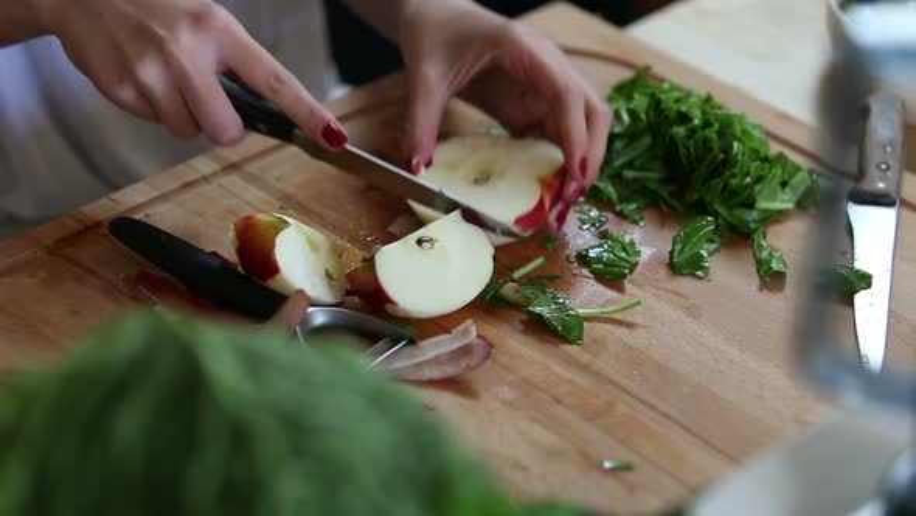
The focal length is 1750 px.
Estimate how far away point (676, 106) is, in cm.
90.0
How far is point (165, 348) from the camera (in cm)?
55.4
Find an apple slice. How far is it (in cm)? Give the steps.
Position in the image: (499, 177)
Opposite edges: (426, 171), (561, 184)
Size in pixels = √((561 − 426)² + (184 − 171)²) = 136 px
Physical size ≈ 6.8 cm
Distance from the camera = focal length × physical size / size in pixels = 1750 × 6.8 / 136 = 87.5 cm
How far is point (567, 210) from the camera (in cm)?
86.3
